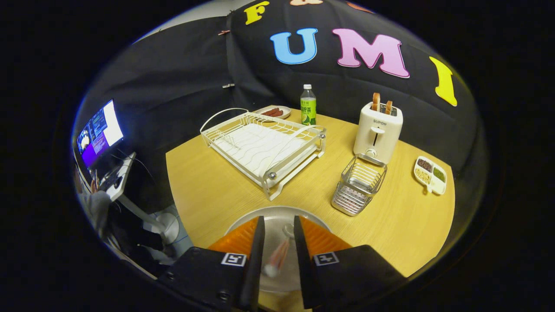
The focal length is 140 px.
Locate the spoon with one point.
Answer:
(277, 255)

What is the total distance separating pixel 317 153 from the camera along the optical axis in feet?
1.38

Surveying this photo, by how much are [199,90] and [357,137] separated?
3.498ft

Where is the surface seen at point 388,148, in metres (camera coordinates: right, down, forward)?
(0.284, -0.041, 0.298)

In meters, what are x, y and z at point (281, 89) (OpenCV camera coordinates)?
(-0.003, -0.542, 0.809)

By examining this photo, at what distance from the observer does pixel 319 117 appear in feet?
2.15

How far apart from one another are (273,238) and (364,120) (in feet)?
1.22

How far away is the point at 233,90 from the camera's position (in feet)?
3.16

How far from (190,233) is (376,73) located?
926 mm

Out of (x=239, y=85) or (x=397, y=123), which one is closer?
(x=397, y=123)

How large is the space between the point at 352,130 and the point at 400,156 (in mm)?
242

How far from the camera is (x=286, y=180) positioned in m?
0.34

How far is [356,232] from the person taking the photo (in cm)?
21.2

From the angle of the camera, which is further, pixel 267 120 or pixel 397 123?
pixel 267 120

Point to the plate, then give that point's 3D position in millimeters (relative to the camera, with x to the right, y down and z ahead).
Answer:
(277,214), at (-7, 113, 248)

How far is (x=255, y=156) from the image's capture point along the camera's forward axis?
0.43 meters

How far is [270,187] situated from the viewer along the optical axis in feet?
1.04

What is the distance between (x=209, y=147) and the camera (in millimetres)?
534
